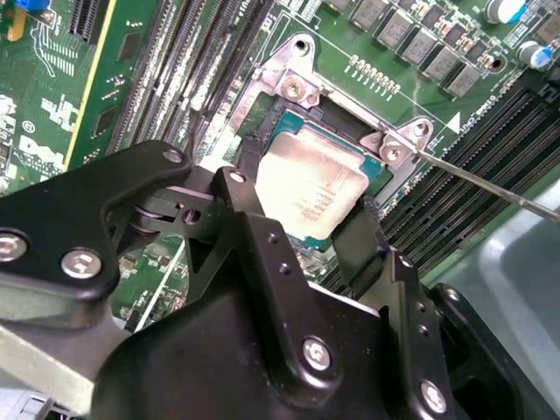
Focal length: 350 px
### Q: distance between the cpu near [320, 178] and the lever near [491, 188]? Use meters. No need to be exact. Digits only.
0.06

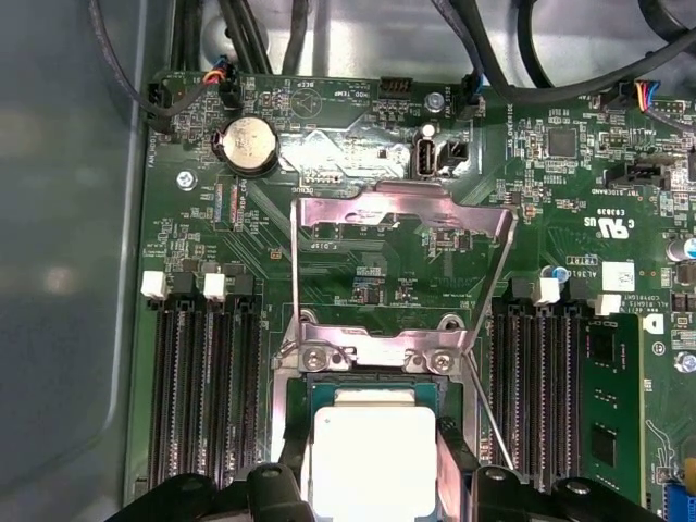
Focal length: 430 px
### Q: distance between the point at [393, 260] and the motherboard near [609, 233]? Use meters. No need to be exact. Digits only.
0.09

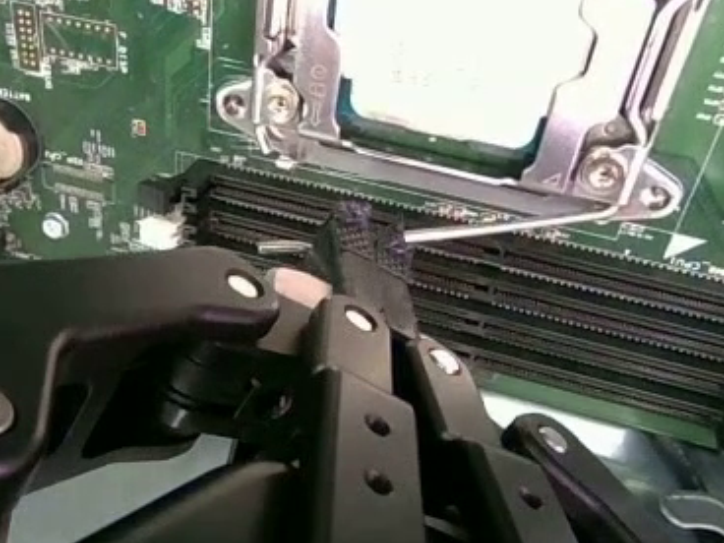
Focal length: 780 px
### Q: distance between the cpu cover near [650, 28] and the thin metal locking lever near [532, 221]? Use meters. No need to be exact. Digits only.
0.05

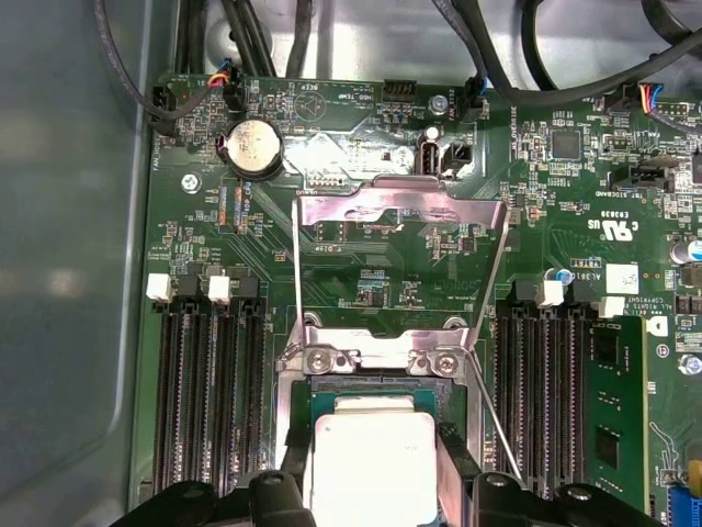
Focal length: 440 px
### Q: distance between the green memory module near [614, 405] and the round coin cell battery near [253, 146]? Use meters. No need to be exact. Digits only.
0.16

